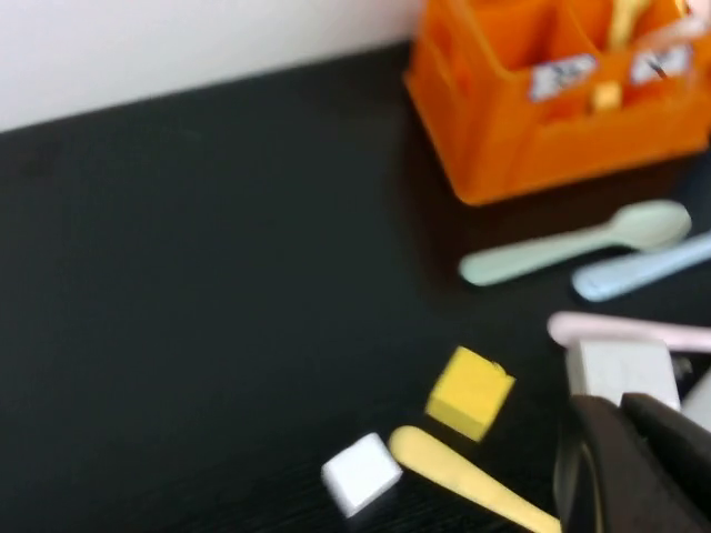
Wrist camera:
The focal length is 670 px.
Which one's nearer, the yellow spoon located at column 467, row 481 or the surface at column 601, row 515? That would be the surface at column 601, row 515.
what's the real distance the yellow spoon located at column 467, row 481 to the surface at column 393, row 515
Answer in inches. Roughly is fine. It comes to 2 inches.
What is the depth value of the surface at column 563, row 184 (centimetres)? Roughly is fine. Roughly 51 centimetres.
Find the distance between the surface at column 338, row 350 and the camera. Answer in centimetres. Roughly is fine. I'd estimate 42 centimetres.
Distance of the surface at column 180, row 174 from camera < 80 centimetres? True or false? true
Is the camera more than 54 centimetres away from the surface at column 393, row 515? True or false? false
